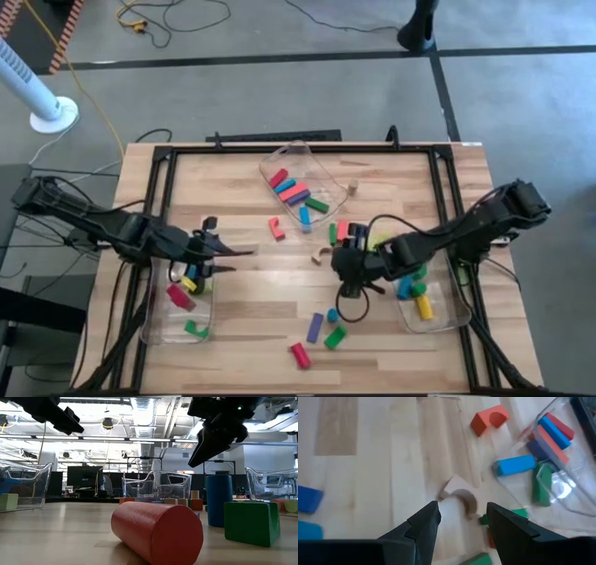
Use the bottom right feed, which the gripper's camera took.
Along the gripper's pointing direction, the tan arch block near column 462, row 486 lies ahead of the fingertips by 9 centimetres.
